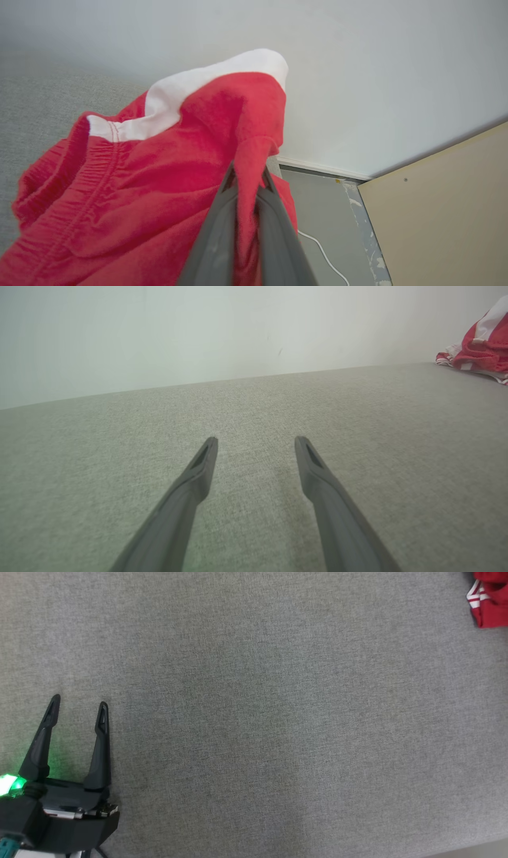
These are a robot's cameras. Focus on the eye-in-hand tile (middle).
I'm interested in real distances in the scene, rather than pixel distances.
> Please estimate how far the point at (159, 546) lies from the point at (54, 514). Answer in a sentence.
I get 3.9 in.
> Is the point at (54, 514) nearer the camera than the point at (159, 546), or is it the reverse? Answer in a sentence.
The point at (159, 546) is nearer.
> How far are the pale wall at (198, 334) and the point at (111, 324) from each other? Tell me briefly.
About 6.2 in apart.
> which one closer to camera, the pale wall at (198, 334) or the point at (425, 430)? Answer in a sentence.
That's the point at (425, 430).
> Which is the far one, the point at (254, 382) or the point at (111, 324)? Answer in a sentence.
That would be the point at (111, 324).
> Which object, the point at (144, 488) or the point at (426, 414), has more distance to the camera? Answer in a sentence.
That's the point at (426, 414).
